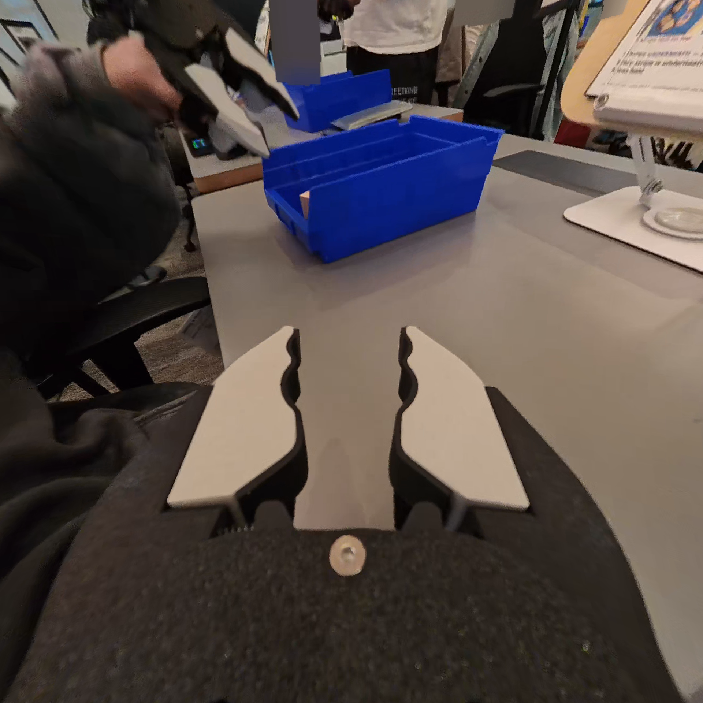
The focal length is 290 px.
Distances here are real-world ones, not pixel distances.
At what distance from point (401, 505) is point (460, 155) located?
41.3cm

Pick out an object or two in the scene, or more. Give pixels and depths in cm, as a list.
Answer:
- printed sheet [646,64]: 29.2 cm
- black chair [152,300]: 40.8 cm
- bin [380,197]: 37.0 cm

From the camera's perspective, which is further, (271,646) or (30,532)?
(30,532)

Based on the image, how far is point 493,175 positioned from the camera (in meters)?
0.555

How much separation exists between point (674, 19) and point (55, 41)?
18.062 feet

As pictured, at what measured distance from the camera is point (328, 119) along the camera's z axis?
2.800 feet

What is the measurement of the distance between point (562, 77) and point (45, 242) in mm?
1760

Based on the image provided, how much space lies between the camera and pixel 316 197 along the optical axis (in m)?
0.331

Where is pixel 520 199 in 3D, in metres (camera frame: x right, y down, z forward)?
(0.272, -0.244, 0.474)

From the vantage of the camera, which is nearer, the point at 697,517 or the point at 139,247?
the point at 697,517

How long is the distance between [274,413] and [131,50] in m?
0.412

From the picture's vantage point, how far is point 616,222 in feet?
1.279

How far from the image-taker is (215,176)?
0.681 meters

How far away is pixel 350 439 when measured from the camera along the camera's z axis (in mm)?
228

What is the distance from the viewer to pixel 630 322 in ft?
0.904

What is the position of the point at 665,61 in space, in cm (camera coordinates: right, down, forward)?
(30.0, -27.6, 28.1)

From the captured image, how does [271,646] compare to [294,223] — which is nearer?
[271,646]

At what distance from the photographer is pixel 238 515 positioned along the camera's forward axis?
0.063 m
